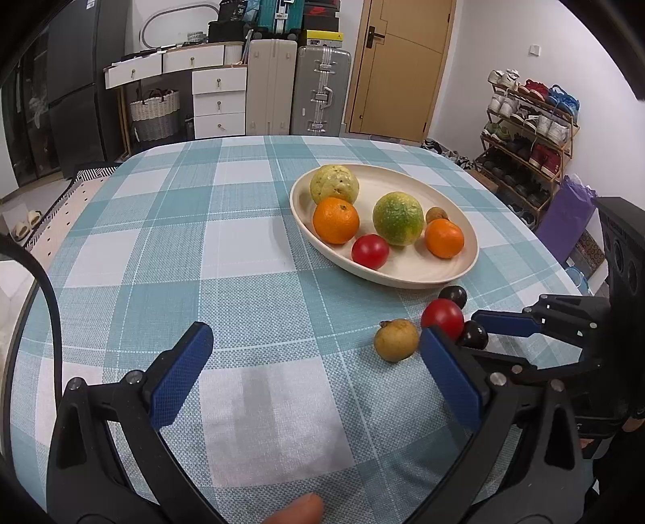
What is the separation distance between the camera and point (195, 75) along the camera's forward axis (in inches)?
47.66

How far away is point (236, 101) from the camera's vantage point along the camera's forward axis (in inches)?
55.82

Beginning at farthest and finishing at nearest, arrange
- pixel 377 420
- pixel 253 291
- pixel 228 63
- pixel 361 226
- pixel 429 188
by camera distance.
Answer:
pixel 228 63 > pixel 429 188 > pixel 361 226 > pixel 253 291 > pixel 377 420

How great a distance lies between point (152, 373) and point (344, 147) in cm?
50.4

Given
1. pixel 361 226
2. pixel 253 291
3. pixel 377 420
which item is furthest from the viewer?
pixel 361 226

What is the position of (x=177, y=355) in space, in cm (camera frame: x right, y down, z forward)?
(-5.5, 4.0, 8.0)

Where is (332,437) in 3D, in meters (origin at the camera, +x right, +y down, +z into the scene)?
(0.010, 0.110, 0.117)

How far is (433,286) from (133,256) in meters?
0.285

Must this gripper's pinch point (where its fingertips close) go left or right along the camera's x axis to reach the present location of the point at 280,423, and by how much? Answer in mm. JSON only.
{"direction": "left", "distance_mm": 21}

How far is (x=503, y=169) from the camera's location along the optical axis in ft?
4.763

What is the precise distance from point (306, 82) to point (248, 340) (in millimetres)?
1705

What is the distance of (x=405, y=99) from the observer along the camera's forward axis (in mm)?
2064

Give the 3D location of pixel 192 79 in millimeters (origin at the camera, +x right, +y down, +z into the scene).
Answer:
(-905, -1265, 1311)

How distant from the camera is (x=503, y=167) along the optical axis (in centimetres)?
145.7

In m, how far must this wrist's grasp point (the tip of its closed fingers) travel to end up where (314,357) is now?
0.047

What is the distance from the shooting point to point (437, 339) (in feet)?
0.299

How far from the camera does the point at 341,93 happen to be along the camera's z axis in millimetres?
1421

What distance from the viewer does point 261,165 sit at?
0.372 m

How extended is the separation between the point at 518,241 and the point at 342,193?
326mm

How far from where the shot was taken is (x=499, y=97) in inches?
46.56

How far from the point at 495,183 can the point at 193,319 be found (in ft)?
6.822

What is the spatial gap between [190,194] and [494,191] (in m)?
1.920

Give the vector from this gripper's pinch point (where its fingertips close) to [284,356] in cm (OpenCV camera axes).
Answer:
(-2.1, 3.5, 2.6)

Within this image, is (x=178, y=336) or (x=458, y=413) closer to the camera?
(x=458, y=413)

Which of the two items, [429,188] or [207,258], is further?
[429,188]

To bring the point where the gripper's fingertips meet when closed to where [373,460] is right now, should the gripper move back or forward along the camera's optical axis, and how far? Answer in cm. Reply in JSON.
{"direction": "back", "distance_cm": 2.5}

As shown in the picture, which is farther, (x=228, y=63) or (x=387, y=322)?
(x=228, y=63)
